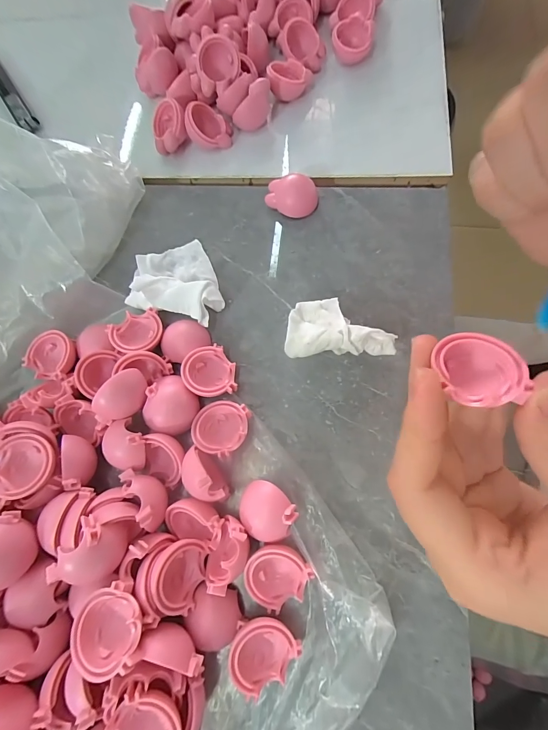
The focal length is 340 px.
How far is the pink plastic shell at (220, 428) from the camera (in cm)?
17.9
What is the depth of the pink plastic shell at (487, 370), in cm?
12.1
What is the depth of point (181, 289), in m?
0.199
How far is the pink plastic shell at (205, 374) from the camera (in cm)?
18.9
